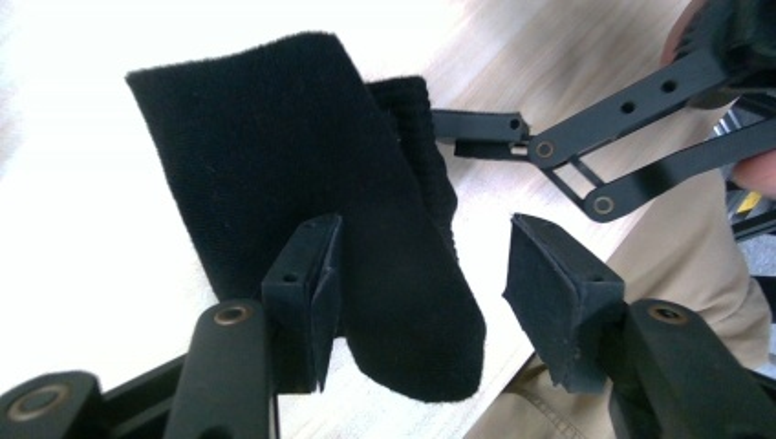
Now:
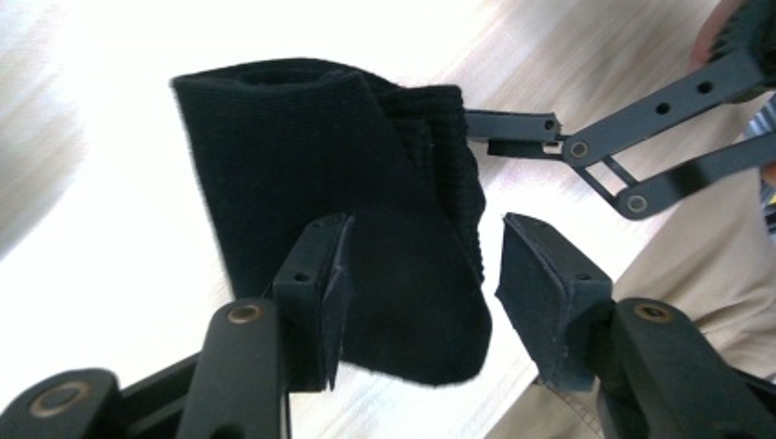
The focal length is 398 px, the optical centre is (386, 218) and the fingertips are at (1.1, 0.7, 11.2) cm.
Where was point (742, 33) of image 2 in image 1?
[705, 31]
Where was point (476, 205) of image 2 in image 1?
[449, 203]
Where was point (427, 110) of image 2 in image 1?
[392, 102]
